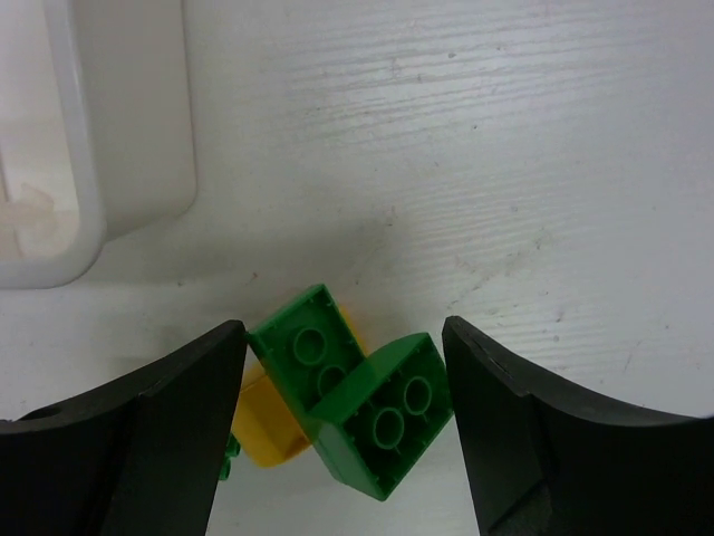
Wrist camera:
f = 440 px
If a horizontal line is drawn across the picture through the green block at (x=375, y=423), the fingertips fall above it.
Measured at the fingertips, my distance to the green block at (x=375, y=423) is 0.034 meters.
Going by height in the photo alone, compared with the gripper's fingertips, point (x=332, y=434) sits lower.
